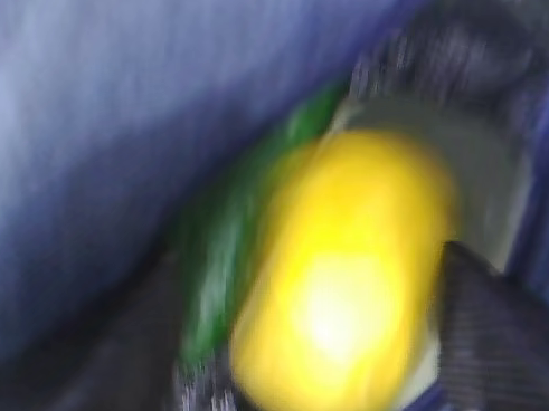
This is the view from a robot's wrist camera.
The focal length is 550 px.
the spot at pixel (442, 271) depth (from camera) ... 102 mm
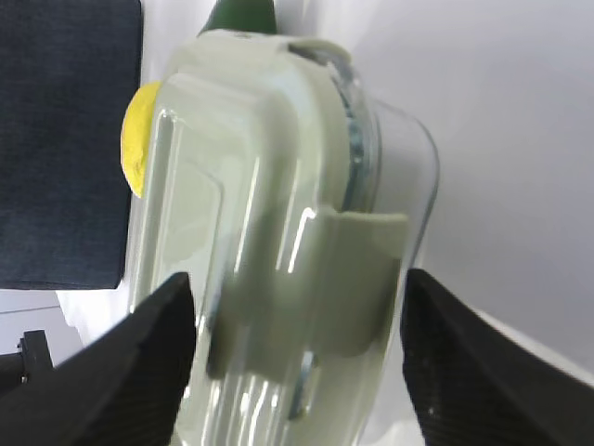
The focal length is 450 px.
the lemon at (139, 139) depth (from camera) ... 233 mm
